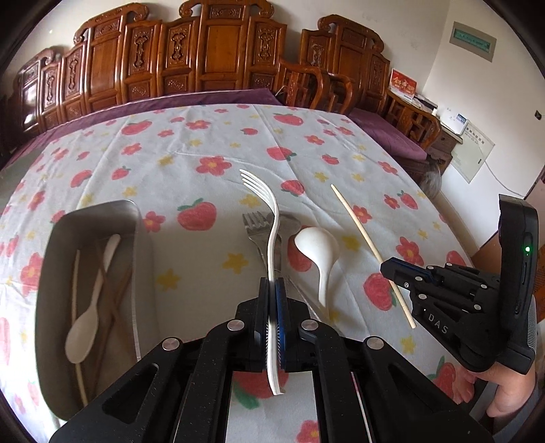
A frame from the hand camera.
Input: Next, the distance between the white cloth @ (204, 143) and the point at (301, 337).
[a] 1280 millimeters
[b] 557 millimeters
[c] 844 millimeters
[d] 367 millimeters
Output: [d] 367 millimeters
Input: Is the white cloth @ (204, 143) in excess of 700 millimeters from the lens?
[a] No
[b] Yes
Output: [a] No
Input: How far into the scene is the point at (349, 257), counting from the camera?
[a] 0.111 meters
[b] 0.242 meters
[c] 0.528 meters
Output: [b] 0.242 meters
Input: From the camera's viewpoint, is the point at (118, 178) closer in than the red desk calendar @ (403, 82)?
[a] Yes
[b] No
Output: [a] Yes
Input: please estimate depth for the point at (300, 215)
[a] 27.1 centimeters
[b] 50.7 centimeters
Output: [a] 27.1 centimeters
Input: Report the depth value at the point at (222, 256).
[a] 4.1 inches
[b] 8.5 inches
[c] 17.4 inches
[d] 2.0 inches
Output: [b] 8.5 inches
